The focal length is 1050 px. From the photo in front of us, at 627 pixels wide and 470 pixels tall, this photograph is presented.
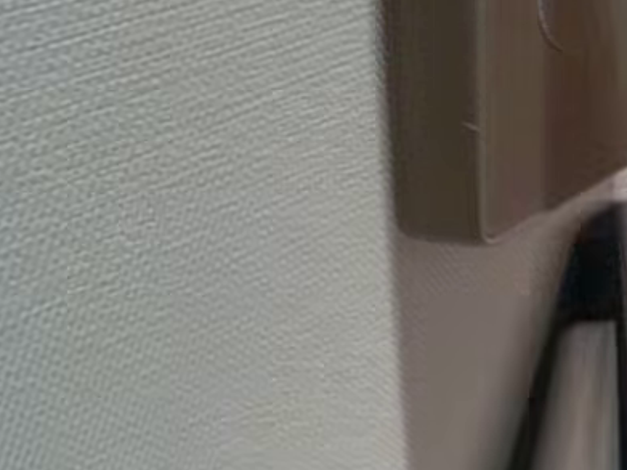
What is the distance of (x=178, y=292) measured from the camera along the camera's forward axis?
18.9 cm

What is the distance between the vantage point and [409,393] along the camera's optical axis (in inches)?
9.38

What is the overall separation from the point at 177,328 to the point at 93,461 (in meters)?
0.026

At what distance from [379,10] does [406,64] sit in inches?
0.42

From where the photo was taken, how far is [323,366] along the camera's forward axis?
0.714 ft

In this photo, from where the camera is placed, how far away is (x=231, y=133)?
183 millimetres

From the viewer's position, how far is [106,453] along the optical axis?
0.633 feet

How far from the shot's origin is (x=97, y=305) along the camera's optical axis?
0.590 feet

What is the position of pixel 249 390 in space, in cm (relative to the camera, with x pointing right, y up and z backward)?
(-1.1, -3.0, -20.8)

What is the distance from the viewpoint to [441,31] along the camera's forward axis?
18.2 cm

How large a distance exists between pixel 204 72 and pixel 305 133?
0.078 ft

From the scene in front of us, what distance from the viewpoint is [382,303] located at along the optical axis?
0.725ft

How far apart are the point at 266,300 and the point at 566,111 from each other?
69 mm

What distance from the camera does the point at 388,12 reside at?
190mm

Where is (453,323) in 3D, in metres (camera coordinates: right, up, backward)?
(0.032, -0.021, -0.242)

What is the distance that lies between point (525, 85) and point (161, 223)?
0.068m

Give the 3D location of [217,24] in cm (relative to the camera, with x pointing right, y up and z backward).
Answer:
(-1.4, 3.3, -17.4)

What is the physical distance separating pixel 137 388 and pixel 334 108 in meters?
0.059
